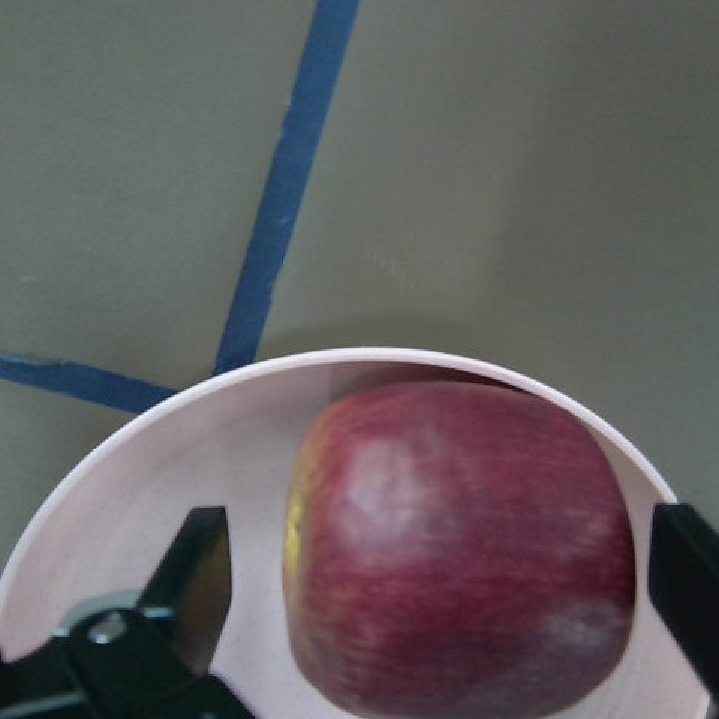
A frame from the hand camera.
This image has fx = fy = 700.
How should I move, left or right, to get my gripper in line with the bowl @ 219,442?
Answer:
left
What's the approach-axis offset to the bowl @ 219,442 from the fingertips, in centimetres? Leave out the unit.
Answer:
2.5
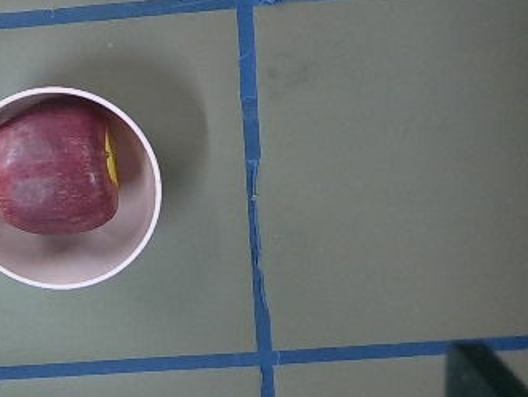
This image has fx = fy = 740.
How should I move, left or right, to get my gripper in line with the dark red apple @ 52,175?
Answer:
left
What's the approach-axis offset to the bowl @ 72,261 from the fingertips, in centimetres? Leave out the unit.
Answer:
28.5
